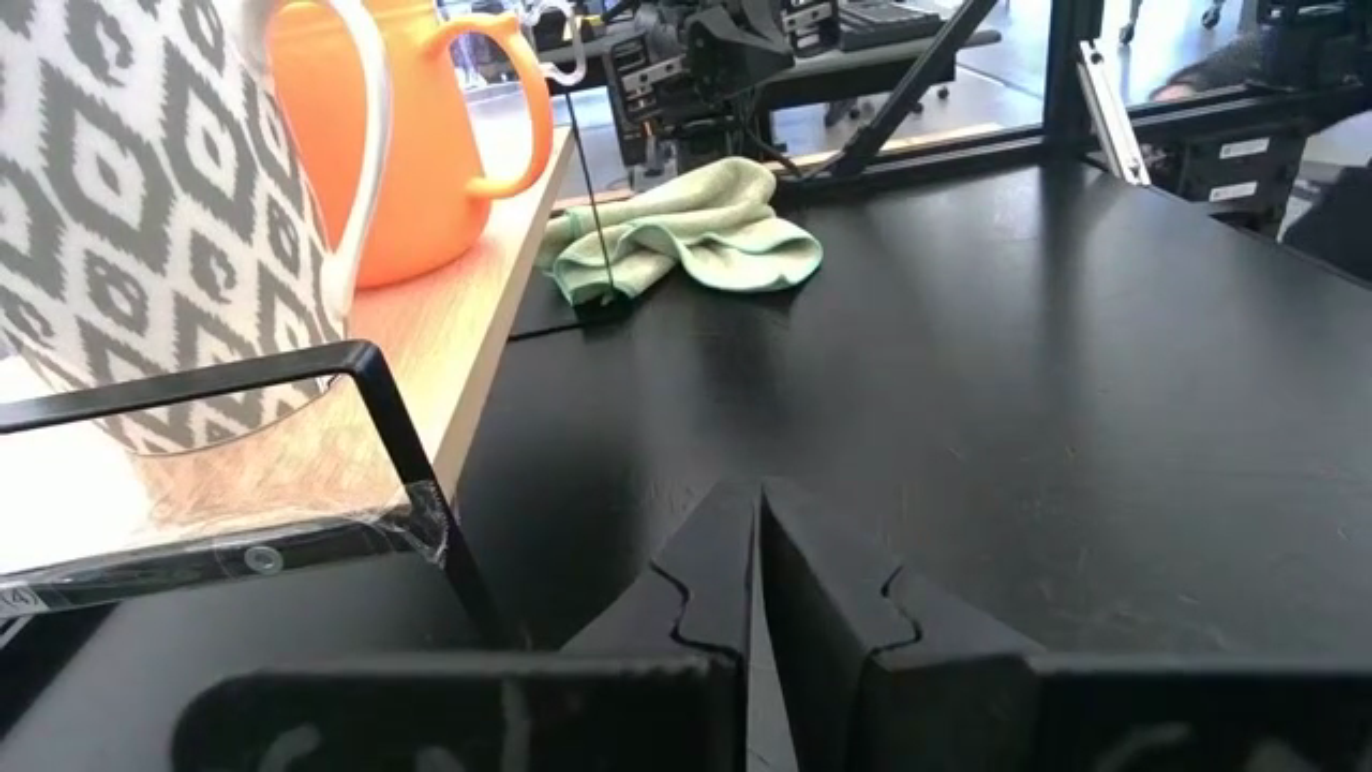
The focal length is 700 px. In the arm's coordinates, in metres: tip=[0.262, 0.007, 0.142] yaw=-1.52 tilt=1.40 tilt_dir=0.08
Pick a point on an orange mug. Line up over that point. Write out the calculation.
Orange mug: pixel (440, 191)
Spot straight below the gripper: below the picture
Offset right in the picture ≈ -0.093 m
Offset up in the picture ≈ 0.155 m
Picture right, in the arm's axes = (cos(yaw), sin(yaw)) = (cos(-1.52), sin(-1.52)) = (0.051, -0.999)
Picture up, in the arm's axes = (-sin(yaw), cos(yaw)) = (0.999, 0.051)
Move = offset right × picture right + offset up × picture up = -0.093 × (0.051, -0.999) + 0.155 × (0.999, 0.051) = (0.150, 0.101) m
Target = tip + move = (0.262, 0.007) + (0.150, 0.101) = (0.412, 0.108) m
Length of the move = √(0.150² + 0.101²) = 0.181 m
Already lined up (within 0.02 m)? 0.181 ≥ 0.02, so no
